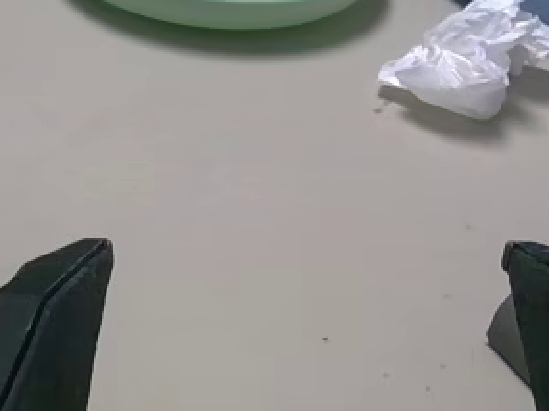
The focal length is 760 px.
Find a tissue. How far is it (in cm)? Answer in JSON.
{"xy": [459, 72], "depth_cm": 32.3}
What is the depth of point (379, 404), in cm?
21.5
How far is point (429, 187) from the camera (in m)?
0.297
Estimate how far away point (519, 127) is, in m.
0.339
